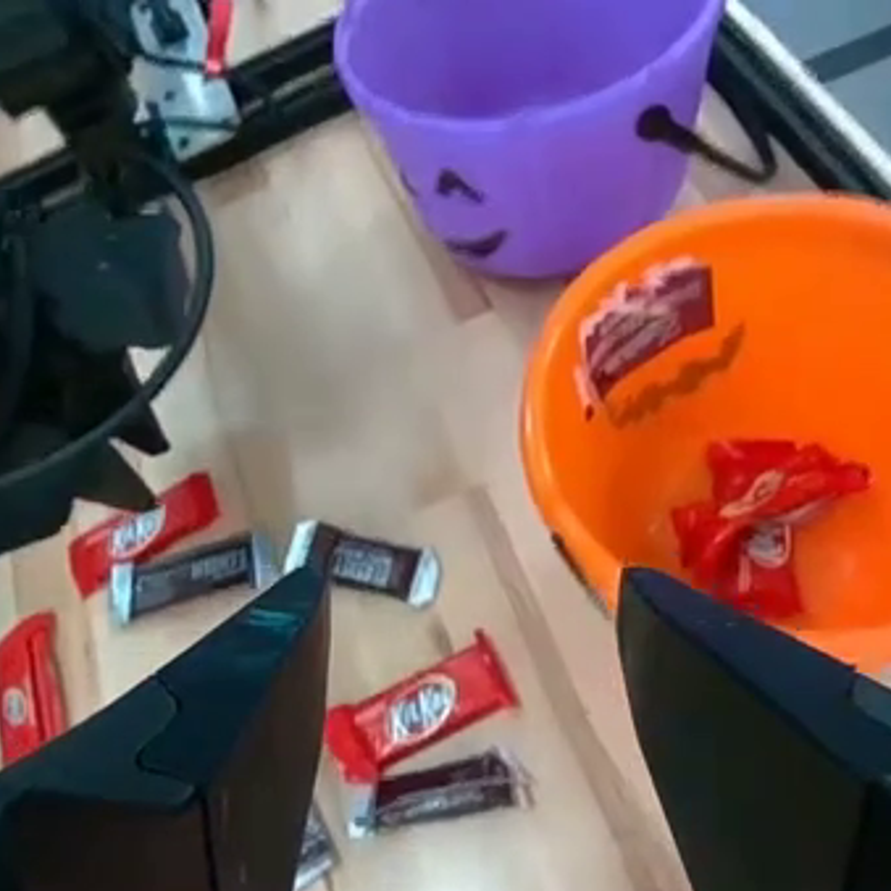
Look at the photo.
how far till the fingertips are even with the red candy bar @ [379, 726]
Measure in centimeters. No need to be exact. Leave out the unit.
22
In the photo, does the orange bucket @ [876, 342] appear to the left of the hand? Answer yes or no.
No.
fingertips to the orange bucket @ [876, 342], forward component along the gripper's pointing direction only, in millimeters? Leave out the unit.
220
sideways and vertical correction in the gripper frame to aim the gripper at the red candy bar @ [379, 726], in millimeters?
left: 27, down: 186
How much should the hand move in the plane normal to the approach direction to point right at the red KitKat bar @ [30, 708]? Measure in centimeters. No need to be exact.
left: 20, down: 21
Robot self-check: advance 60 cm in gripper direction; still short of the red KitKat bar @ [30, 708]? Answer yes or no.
No.
